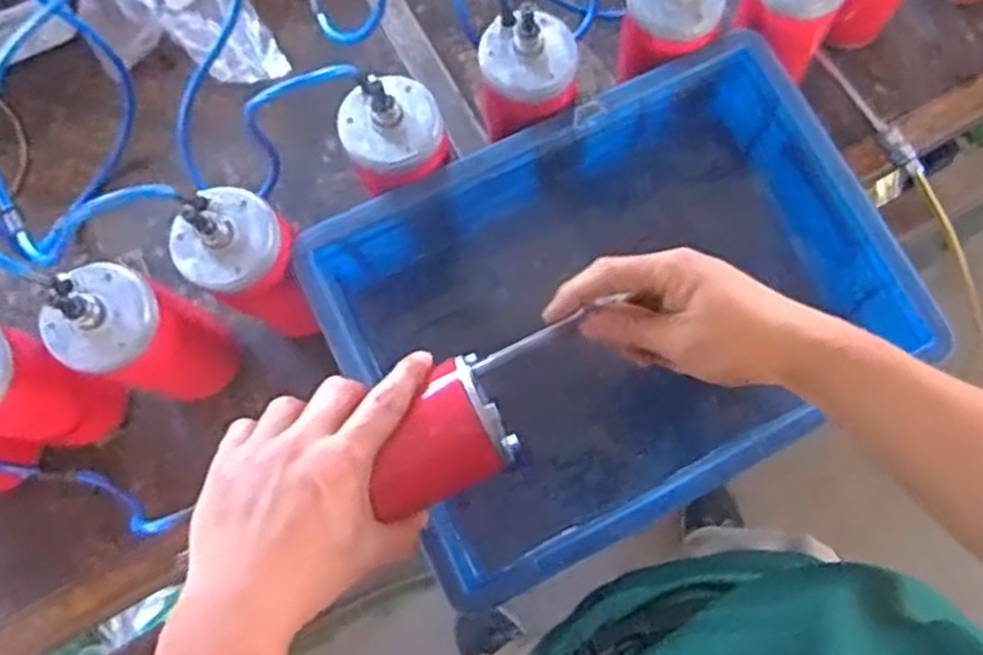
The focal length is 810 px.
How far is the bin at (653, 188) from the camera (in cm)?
63.1
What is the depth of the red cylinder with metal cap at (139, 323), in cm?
60.5
